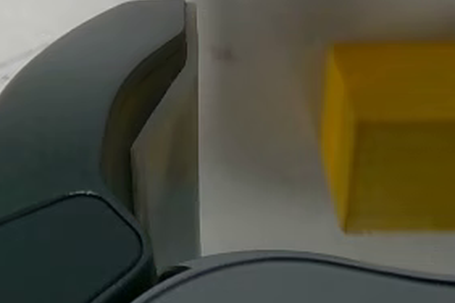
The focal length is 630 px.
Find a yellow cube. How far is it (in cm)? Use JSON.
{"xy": [417, 136], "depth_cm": 15.4}
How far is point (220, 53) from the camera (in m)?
0.188
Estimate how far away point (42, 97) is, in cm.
9.4
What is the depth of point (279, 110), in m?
0.199
